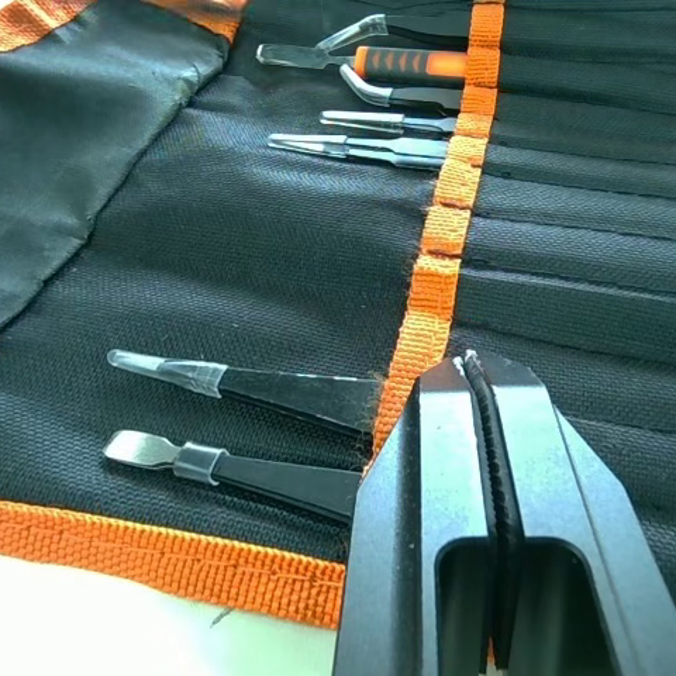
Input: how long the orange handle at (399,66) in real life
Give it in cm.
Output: Roughly 3.3 cm.
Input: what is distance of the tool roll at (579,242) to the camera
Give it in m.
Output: About 0.128 m.
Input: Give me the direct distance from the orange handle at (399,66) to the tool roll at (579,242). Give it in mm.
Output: roughly 81 mm
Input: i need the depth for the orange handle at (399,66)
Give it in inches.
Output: The camera is 6.5 in from the orange handle at (399,66).
